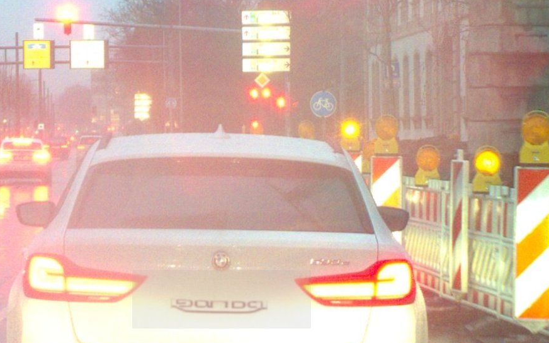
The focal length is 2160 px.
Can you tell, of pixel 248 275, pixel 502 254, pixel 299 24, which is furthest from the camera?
pixel 299 24

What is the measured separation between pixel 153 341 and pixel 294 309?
0.56 m

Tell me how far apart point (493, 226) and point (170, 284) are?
30.0 ft

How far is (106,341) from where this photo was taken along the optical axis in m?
8.29

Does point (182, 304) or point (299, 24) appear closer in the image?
point (182, 304)

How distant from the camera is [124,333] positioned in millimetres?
8248

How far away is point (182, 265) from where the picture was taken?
8.28 metres

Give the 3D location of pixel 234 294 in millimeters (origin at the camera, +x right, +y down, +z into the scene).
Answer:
(-153, 467, 8276)

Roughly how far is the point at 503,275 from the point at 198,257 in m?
6.55

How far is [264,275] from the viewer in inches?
325

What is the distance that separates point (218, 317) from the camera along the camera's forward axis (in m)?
8.23

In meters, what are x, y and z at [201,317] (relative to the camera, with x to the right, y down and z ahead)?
(-0.28, 0.56, 8.25)

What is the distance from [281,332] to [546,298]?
650cm

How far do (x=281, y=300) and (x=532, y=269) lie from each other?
6.36m

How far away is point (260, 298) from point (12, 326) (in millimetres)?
956

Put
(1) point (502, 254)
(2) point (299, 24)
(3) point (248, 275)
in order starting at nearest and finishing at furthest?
(3) point (248, 275) < (1) point (502, 254) < (2) point (299, 24)

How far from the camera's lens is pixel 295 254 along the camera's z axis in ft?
27.3

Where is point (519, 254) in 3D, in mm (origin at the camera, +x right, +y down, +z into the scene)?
(1640, 554, 14510)

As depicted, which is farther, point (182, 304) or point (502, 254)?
point (502, 254)

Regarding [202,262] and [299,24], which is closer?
[202,262]

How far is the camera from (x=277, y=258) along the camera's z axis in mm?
8312

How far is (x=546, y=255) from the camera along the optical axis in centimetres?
1451

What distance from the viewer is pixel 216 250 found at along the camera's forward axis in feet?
27.3
